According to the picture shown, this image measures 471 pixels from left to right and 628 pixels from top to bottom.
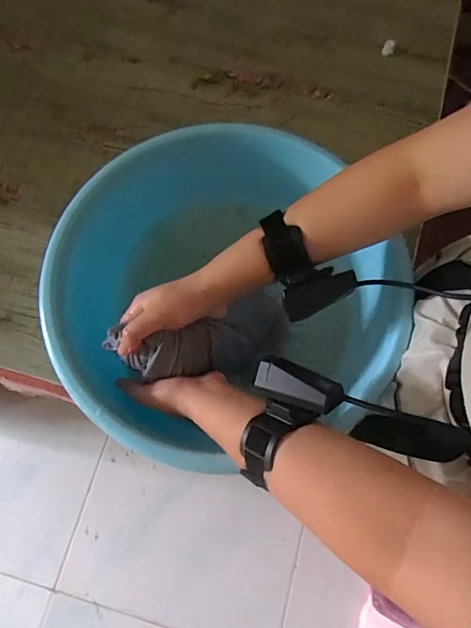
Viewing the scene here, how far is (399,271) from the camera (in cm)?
48.8

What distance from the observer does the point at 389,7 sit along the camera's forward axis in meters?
0.877

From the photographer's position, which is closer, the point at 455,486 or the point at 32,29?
the point at 455,486

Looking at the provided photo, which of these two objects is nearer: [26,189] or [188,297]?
[188,297]

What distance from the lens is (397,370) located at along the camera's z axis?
423 mm

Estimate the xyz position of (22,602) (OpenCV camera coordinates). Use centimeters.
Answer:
(-60.2, 81.5, 121.5)

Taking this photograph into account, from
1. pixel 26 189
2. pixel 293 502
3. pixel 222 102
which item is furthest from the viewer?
pixel 222 102

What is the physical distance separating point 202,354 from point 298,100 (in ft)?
1.737

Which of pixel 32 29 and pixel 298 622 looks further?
pixel 298 622

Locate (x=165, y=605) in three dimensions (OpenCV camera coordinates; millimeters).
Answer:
(-201, 833, 1231)

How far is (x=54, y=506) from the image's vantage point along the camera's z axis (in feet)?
4.257

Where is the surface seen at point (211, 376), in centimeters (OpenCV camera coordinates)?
(-2.4, 6.3, 43.2)

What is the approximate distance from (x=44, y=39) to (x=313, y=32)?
502 millimetres

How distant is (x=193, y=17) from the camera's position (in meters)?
0.780

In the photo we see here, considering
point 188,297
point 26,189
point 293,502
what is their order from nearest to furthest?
point 293,502, point 188,297, point 26,189

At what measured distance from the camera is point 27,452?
1.349 metres

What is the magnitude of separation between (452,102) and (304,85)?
78.7cm

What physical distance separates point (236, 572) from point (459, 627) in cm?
117.7

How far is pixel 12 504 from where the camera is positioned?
131.1 centimetres

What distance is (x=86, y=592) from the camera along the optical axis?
1.222 meters

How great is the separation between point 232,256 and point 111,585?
122.8cm

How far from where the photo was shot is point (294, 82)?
0.768 metres

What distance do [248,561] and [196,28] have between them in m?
1.318
